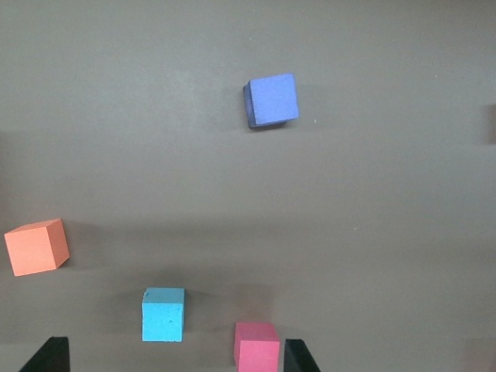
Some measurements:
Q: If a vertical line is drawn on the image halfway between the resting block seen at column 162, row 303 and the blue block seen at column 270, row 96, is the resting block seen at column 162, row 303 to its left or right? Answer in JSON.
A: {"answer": "left"}
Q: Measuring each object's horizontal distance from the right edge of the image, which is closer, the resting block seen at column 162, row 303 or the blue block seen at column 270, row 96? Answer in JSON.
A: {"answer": "the blue block"}
